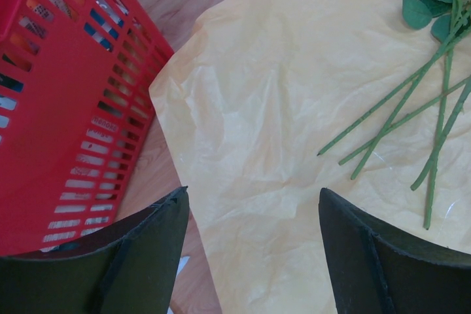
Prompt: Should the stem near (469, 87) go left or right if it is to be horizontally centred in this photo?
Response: left

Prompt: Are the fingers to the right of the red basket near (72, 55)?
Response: yes

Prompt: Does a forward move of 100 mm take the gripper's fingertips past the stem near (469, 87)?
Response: no

